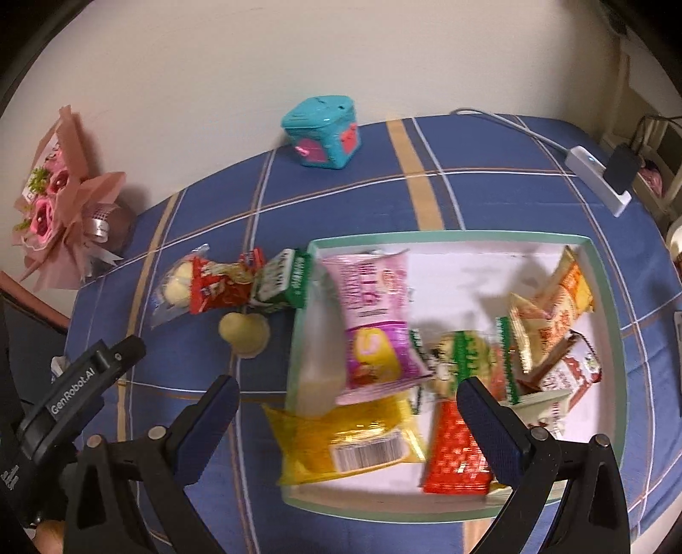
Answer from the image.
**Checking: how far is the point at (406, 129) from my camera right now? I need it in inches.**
13.2 inches

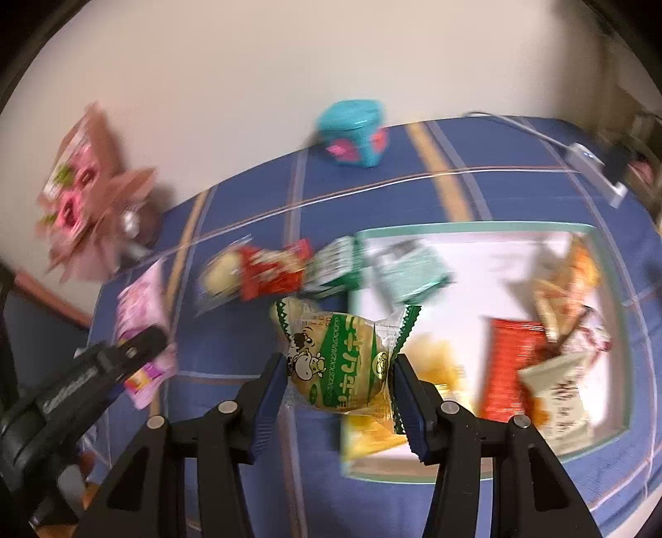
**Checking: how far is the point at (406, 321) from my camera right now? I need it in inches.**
4.7 inches

